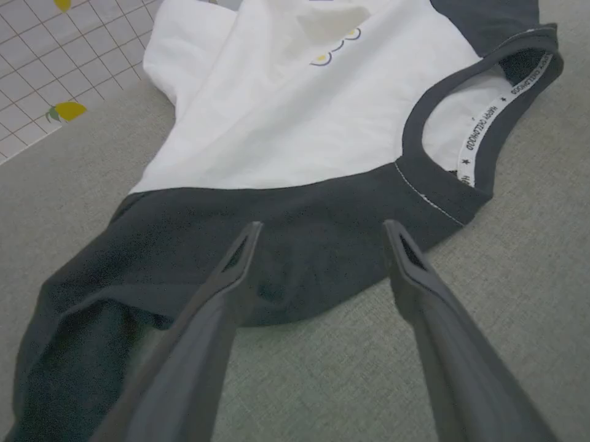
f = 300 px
Prompt: Kindly provide the distance between point (x=17, y=143) and the black shoulder at (x=301, y=245).
Response: Approximately 84.8 centimetres.

Prompt: How far into the scene is the black shoulder at (x=301, y=245), counting from the camera?
Response: Approximately 16.8 centimetres.

Prompt: Point (x=17, y=143) is how far from the camera?
Response: Approximately 69.2 centimetres.

Prompt: depth of point (x=449, y=96)
Response: Approximately 20.5 centimetres.

Prompt: Is point (x=18, y=274) more than 7.9 centimetres from where the picture was taken? True or false?
Response: True.

Prompt: Nearer to camera: point (x=448, y=112), or point (x=566, y=346)?
Response: Point (x=566, y=346).

Prompt: How far is point (x=566, y=346) located from point (x=464, y=259)?
Response: Approximately 5.9 centimetres.

